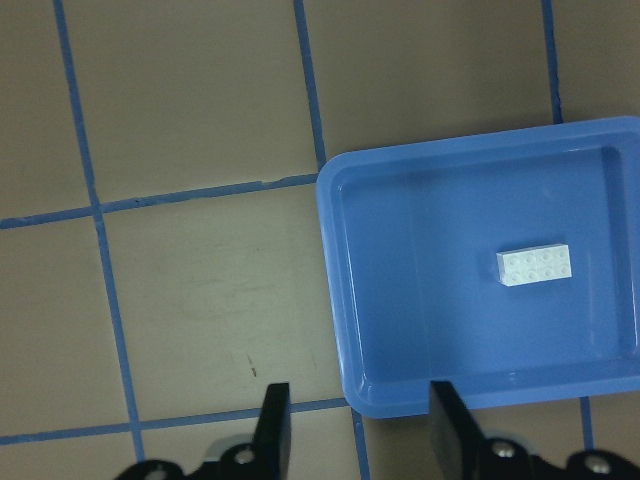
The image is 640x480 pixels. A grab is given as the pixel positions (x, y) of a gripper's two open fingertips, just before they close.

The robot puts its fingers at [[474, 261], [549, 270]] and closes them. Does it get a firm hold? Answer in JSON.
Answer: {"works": false, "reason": "finger_hits_object"}

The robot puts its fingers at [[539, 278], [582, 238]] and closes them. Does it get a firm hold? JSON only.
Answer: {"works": false, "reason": "finger_hits_object"}

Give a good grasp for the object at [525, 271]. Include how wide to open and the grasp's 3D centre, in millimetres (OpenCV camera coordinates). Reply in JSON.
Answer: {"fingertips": [[526, 237], [532, 289]], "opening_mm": 54, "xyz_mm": [210, 22, 470]}

